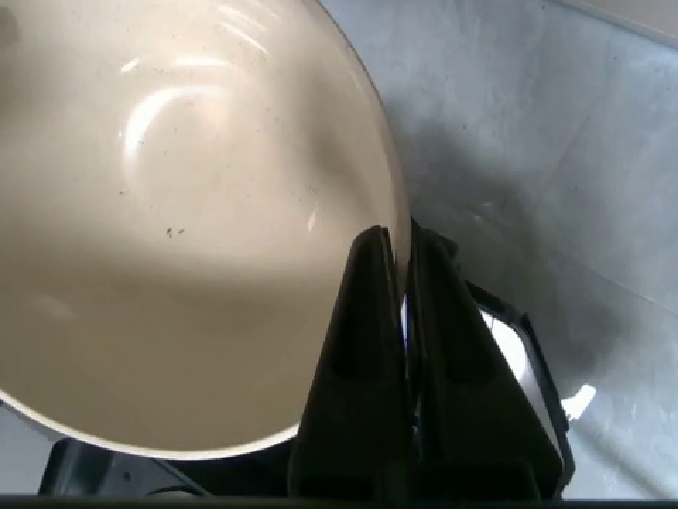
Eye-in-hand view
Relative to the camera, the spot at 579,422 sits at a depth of 62cm.
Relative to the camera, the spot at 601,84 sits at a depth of 53cm.
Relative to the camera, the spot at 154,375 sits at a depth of 18cm.
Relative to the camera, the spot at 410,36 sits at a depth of 62cm.
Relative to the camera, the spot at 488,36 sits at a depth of 58cm.
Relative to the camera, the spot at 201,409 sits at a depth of 17cm.
